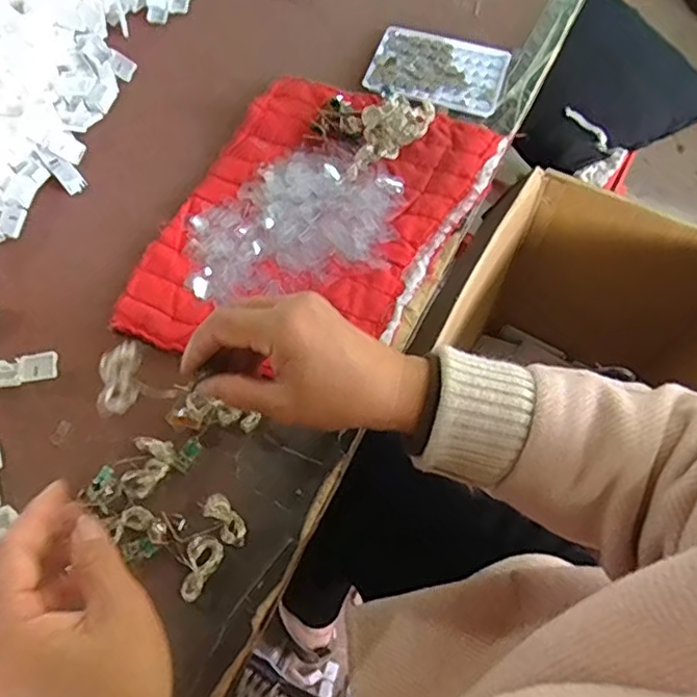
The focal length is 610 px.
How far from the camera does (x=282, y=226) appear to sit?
1.658 feet

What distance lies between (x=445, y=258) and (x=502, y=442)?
209 mm

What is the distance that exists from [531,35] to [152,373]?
1.714 ft

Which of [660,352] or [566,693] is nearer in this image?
[566,693]

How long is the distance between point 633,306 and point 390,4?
605 mm

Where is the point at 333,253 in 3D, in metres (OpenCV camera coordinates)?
(-0.012, -0.078, 0.501)

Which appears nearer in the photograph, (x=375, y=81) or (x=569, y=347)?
(x=375, y=81)

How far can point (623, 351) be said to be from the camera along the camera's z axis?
107.2cm

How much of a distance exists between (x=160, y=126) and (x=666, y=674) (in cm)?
56.7

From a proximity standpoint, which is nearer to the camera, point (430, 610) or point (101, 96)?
point (430, 610)

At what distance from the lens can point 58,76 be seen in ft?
1.911

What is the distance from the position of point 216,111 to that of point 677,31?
1.892m

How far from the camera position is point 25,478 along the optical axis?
1.396 ft

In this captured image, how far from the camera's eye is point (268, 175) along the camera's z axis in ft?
1.744

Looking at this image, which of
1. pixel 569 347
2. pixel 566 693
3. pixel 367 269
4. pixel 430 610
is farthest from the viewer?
pixel 569 347

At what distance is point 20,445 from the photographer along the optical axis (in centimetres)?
43.7

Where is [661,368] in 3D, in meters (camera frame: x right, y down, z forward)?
(0.539, 0.035, 1.051)

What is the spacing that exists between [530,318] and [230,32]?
0.716 meters

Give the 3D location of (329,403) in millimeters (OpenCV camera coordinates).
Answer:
(-11, 30, 335)

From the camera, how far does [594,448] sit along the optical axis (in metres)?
0.342

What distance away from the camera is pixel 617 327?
103.8 centimetres

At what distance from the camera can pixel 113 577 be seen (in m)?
0.280

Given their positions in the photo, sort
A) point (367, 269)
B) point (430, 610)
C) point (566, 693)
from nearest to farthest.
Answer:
point (566, 693) → point (430, 610) → point (367, 269)
